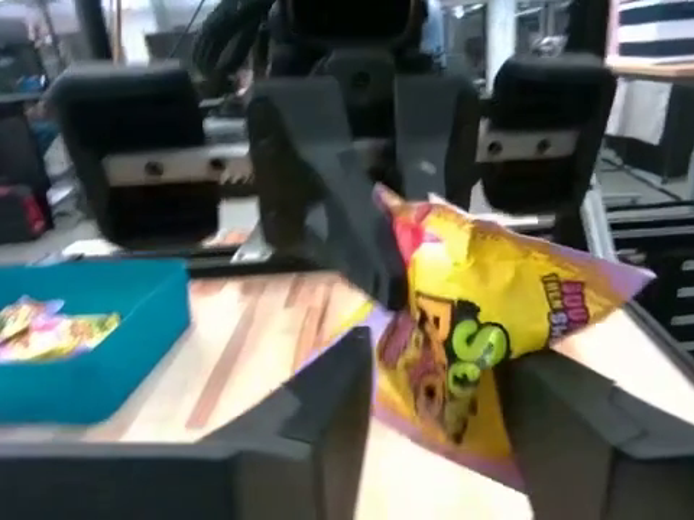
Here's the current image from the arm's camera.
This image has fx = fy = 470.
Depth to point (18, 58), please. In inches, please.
152.9
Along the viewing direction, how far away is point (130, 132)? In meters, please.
0.158
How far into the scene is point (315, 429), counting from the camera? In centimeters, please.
6.2
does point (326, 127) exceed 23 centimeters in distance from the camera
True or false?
False.
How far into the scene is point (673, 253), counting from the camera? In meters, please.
0.575
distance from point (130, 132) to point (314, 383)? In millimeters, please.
121
